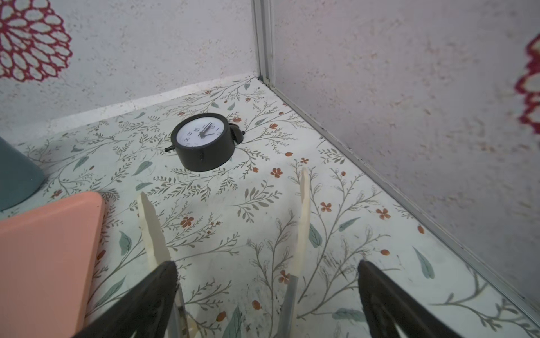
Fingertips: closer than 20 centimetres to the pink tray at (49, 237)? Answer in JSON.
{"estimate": false}
